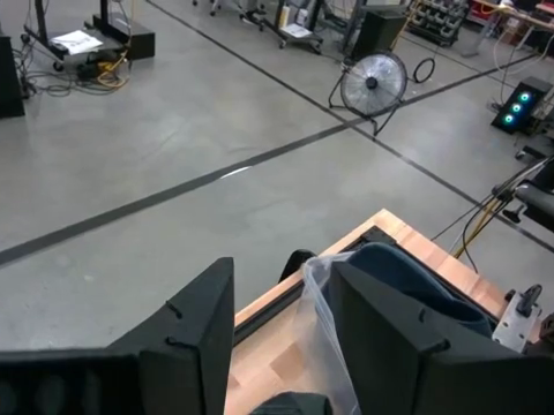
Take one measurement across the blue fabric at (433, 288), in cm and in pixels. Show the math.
Physical span ≈ 19.6 cm
Opposite edges: (360, 249), (487, 318)
Span in pixels = √((487 - 360)² + (318 - 249)²) = 145 px
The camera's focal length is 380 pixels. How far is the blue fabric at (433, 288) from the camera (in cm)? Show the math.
Depth = focal length · physical span / span in pixels = 380 · 19.6 / 145 = 51.4 cm
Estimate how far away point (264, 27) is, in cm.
491.6
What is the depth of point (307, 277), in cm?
53.8
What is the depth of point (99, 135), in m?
2.491
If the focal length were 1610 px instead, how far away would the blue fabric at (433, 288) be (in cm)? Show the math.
Depth = focal length · physical span / span in pixels = 1610 · 19.6 / 145 = 217.6 cm
